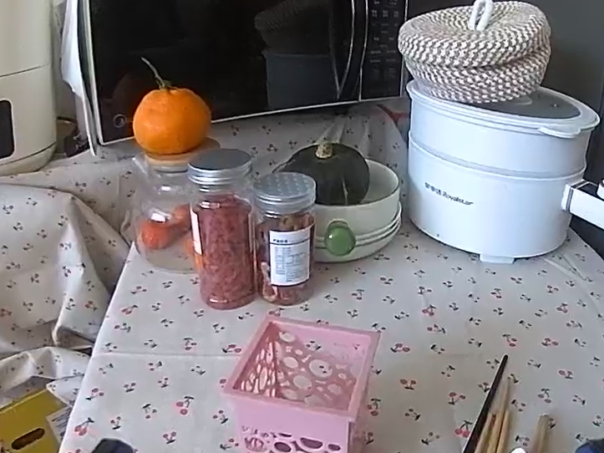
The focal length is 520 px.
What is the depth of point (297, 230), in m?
0.467
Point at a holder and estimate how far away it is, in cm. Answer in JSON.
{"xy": [305, 419], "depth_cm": 27.4}
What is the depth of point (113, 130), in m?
0.543
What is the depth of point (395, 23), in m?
0.668
